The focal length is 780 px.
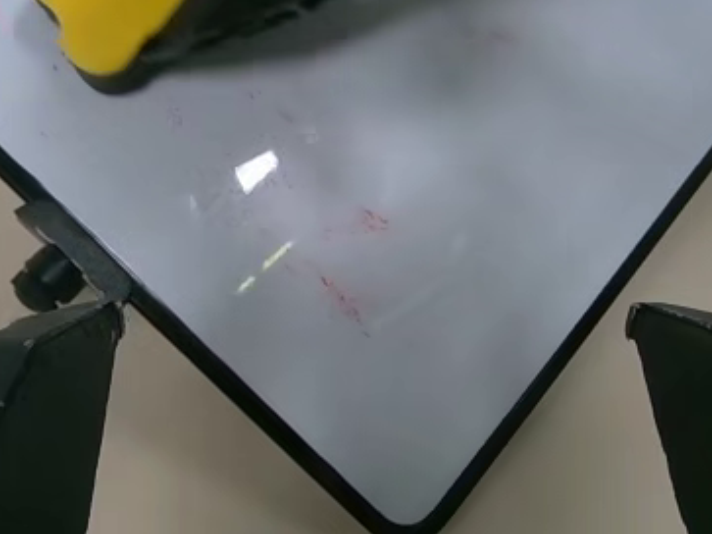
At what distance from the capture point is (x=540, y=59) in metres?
0.202

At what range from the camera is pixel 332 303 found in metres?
0.176

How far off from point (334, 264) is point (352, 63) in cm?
5.0

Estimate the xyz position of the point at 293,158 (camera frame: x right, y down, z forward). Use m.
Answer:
(-0.015, -0.025, 0.180)

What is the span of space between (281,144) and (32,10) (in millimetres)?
62

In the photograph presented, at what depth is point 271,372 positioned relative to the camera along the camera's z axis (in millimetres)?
169

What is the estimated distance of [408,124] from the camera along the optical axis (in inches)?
7.45

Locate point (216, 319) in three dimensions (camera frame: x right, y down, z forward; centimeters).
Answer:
(-3.0, 1.1, 16.7)

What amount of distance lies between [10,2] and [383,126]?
0.290 feet

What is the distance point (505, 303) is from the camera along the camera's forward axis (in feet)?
0.619

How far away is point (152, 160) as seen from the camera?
16.9cm

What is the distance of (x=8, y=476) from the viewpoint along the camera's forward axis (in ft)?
0.218

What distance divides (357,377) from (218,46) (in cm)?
8.3

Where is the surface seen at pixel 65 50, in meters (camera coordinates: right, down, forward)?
(-0.062, -0.047, 0.162)

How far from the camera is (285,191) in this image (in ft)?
0.582

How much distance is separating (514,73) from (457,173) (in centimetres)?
3.2

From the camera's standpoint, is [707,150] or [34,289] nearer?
[34,289]

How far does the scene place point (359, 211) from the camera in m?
0.182

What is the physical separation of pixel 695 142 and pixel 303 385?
0.410 feet
